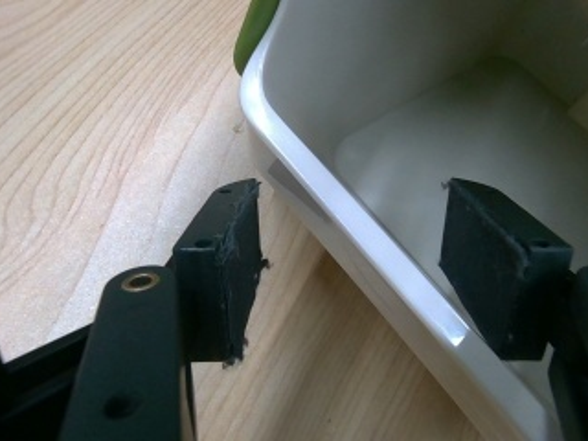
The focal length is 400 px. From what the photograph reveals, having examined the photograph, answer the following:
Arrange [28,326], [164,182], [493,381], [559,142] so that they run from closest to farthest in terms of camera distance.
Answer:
[493,381], [28,326], [164,182], [559,142]

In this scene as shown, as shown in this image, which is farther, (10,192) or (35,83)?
(35,83)

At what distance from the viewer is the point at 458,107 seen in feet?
0.587

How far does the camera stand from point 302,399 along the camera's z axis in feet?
0.403

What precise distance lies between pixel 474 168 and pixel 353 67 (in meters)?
0.071

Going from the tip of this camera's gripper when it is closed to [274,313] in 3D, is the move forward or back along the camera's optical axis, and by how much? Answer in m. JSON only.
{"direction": "forward", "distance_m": 0.023}

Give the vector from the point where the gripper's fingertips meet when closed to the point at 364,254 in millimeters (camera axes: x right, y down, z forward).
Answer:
(-5, 0, -32)

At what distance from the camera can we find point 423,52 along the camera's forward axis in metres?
0.158

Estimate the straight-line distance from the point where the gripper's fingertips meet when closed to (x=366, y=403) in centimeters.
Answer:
5.3

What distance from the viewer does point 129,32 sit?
0.614 feet

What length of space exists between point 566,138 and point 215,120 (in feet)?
0.527

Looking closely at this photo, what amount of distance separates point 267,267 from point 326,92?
0.209ft

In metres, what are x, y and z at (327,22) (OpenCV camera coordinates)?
(0.010, -0.056, 0.112)

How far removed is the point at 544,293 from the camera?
2.79 inches

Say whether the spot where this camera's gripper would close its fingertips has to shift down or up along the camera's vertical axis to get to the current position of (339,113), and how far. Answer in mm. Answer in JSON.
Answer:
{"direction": "up", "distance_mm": 47}

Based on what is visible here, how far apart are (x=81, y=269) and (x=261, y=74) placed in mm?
90

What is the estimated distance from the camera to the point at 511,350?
0.249ft

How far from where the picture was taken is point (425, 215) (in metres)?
0.153

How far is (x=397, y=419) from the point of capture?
122 mm

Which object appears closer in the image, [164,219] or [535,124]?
[164,219]

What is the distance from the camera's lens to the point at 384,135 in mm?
169

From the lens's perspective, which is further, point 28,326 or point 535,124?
point 535,124

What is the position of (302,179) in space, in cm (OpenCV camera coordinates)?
(0.2, -0.9, 8.5)

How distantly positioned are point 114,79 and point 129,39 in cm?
2.5

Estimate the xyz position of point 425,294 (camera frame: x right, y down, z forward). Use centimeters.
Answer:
(2.6, 1.4, 7.5)

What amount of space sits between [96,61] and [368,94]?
118mm

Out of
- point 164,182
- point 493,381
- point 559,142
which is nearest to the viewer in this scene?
point 493,381
